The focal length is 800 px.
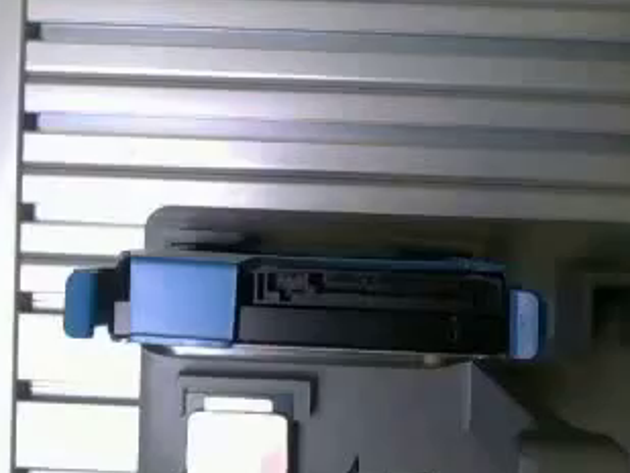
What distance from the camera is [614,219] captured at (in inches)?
13.59

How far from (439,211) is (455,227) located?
0.010 metres

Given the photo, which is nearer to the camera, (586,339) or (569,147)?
(586,339)

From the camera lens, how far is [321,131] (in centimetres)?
35.2

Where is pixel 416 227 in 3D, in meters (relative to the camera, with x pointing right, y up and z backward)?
(0.045, 0.004, -0.348)

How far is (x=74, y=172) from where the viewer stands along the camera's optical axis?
0.357 meters

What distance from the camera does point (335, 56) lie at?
13.81 inches

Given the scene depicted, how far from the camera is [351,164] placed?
13.80 inches

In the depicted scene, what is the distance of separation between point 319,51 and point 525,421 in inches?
7.41

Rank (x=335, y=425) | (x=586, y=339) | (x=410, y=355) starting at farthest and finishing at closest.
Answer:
(x=335, y=425) > (x=586, y=339) > (x=410, y=355)

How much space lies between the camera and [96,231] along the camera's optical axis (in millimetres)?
356

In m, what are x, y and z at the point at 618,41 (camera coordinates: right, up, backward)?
(0.132, 0.084, -0.345)

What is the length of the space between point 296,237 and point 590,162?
13.2 cm

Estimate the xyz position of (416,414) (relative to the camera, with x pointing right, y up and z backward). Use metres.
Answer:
(0.044, -0.077, -0.342)

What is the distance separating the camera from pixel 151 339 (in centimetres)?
19.5

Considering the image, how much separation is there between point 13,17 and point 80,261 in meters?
0.112

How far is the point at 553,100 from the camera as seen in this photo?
1.137 feet

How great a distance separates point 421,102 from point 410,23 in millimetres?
35

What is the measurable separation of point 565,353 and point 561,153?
0.087 meters

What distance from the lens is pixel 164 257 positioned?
195mm

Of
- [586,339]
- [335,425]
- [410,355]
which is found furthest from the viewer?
[335,425]

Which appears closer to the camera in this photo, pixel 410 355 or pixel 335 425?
pixel 410 355
